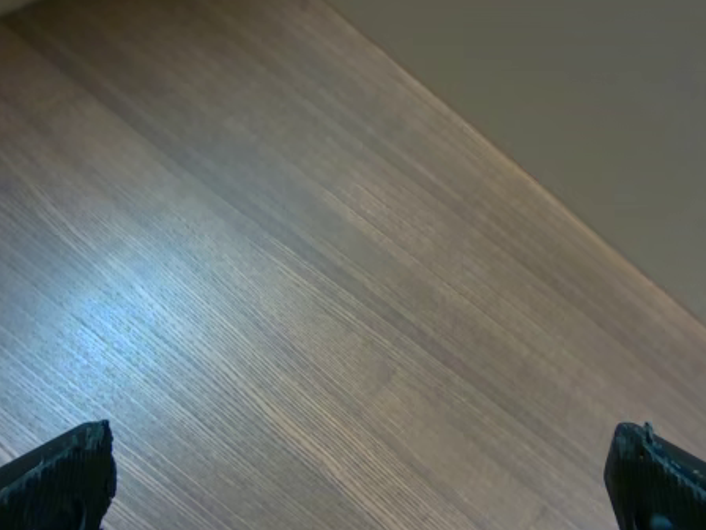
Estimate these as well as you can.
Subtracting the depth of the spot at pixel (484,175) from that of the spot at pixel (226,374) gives -0.157 metres.
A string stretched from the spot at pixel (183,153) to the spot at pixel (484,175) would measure 0.306 metres.
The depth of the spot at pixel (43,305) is 0.377 metres.
